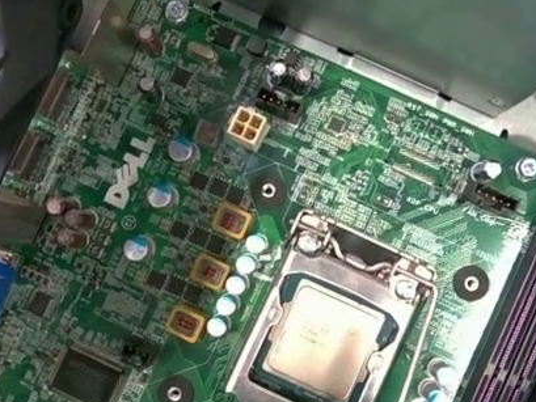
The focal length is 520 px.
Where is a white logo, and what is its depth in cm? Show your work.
Location: (134, 161)
Edge pixels: (112, 204), (143, 142)
Size in pixels = √((143 − 112)² + (204 − 142)²) = 69 px
True size ≈ 2.4 cm
Distance = focal length × true size ÷ size in pixels = 520 × 2.4 ÷ 69 = 18.1 cm
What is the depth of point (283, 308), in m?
0.170
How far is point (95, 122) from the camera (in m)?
0.181
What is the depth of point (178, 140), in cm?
17.3
